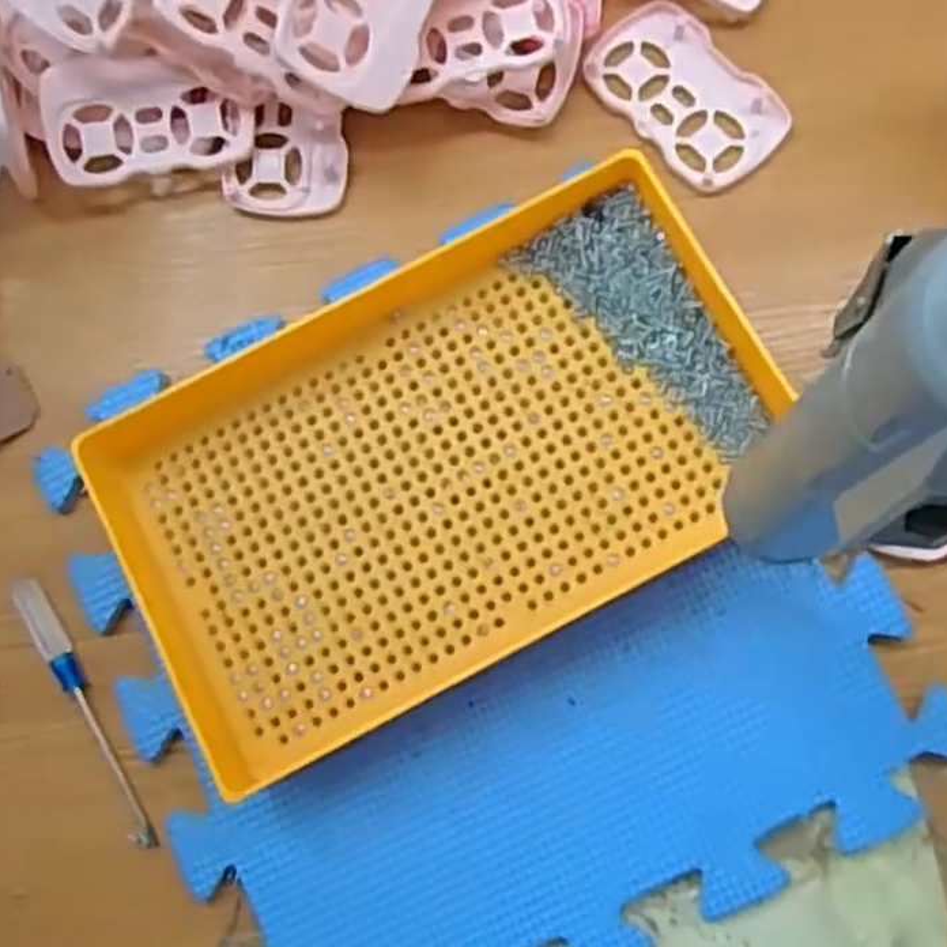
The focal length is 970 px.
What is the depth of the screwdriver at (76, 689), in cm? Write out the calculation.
Edge pixels: (20, 579), (154, 846)
True span across the line of sight ≈ 11.8 cm
Span in pixels = sqrt((154 - 20)^2 + (846 - 579)^2) = 299 px
Distance = focal length * true span / span in pixels = 970 * 11.8 / 299 = 38.3 cm
